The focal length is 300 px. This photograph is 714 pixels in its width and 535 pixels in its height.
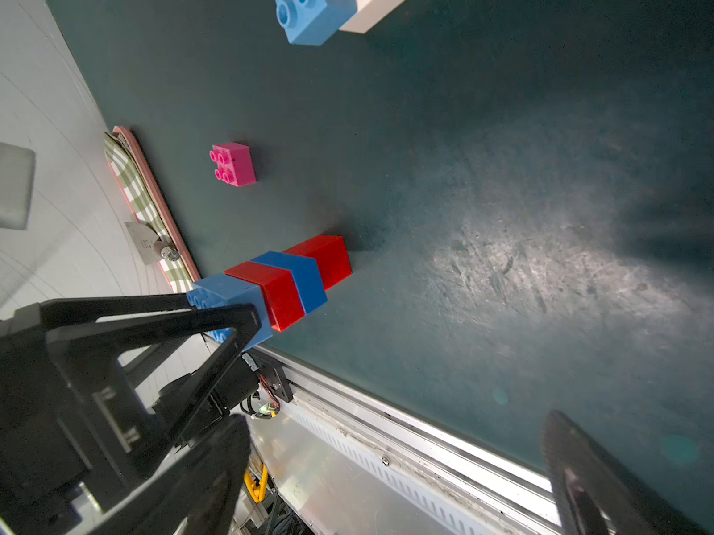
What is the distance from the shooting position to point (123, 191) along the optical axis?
659mm

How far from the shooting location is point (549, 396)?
0.164m

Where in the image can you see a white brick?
(369, 13)

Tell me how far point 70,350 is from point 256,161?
208 millimetres

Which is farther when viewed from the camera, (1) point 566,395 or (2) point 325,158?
(2) point 325,158

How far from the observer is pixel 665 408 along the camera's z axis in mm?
124

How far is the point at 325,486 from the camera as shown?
1.711ft

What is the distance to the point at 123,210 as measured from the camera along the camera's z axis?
2.192 ft

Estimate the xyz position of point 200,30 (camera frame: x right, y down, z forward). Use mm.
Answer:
(-137, -196, 279)

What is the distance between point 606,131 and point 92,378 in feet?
0.716

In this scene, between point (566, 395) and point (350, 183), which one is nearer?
point (566, 395)

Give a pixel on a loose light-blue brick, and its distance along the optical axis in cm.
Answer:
(311, 18), 13.5 cm

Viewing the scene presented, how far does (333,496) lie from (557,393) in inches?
19.03

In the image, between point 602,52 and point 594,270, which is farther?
point 594,270

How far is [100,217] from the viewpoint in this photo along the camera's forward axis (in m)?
0.647

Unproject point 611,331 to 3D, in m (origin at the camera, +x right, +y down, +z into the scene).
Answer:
(0.119, 0.028, 0.129)

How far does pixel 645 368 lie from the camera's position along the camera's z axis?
12.5 cm

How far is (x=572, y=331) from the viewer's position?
0.465ft

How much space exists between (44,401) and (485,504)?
11.17 inches
